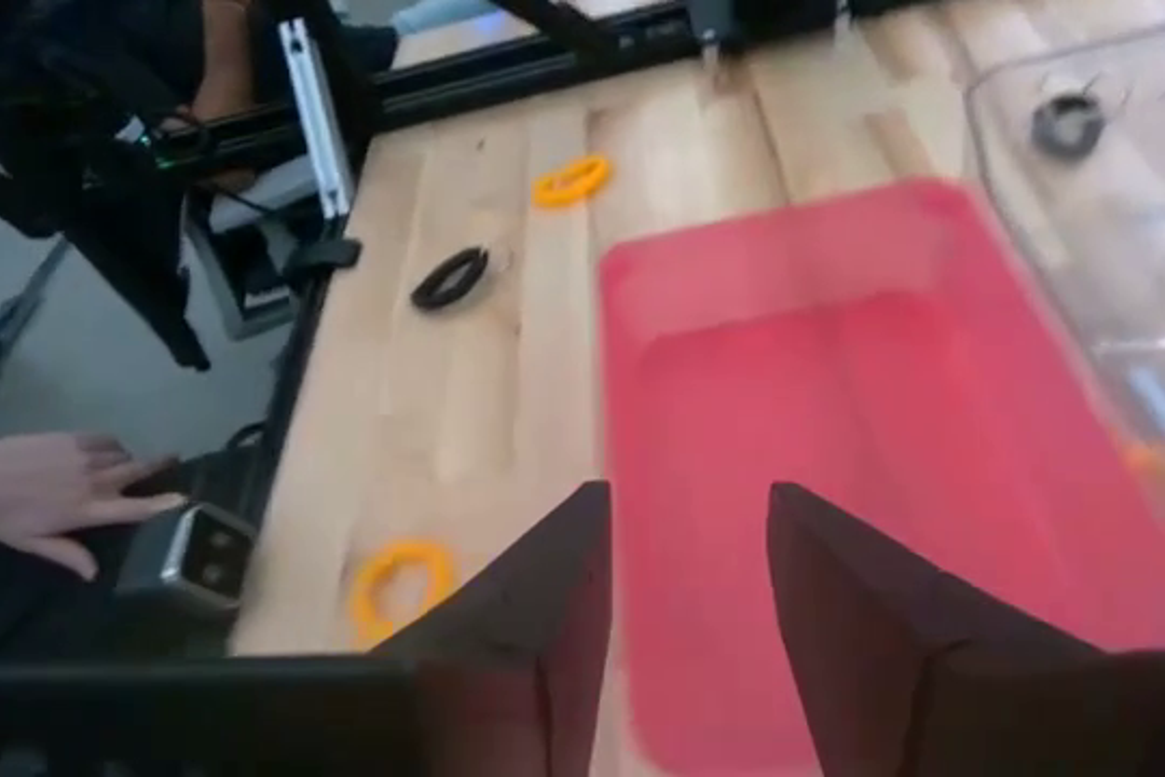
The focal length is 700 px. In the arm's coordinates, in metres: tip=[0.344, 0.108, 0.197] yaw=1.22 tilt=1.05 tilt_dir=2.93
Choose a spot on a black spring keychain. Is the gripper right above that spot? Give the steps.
Black spring keychain: pixel (454, 279)
Spot straight below the gripper: (780, 769)
Gap right in the image ≈ -0.176 m
Gap up in the image ≈ 0.297 m
Image right, in the arm's axes = (cos(yaw), sin(yaw)) = (cos(1.22), sin(1.22)) = (0.344, 0.939)
Image up, in the arm's axes = (-sin(yaw), cos(yaw)) = (-0.939, 0.344)
Move = gap right × image right + gap up × image up = -0.176 × (0.344, 0.939) + 0.297 × (-0.939, 0.344) = (-0.339, -0.063) m
Target = tip + move = (0.344, 0.108) + (-0.339, -0.063) = (0.005, 0.045) m
Length of the move = √((-0.339)² + (-0.063)²) = 0.345 m
Lined up (within 0.02 m)? 0.345 ≥ 0.02, so no
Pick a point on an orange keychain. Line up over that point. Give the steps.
Orange keychain: pixel (564, 186)
Spot straight below the gripper: (780, 769)
Gap right in the image ≈ -0.105 m
Gap up in the image ≈ 0.379 m
Image right, in the arm's axes = (cos(yaw), sin(yaw)) = (cos(1.22), sin(1.22)) = (0.344, 0.939)
Image up, in the arm's axes = (-sin(yaw), cos(yaw)) = (-0.939, 0.344)
Move = gap right × image right + gap up × image up = -0.105 × (0.344, 0.939) + 0.379 × (-0.939, 0.344) = (-0.392, 0.032) m
Target = tip + move = (0.344, 0.108) + (-0.392, 0.032) = (-0.048, 0.140) m
Length of the move = √((-0.392)² + 0.032²) = 0.393 m
Lined up before the move (within 0.02 m)? 0.393 ≥ 0.02, so no
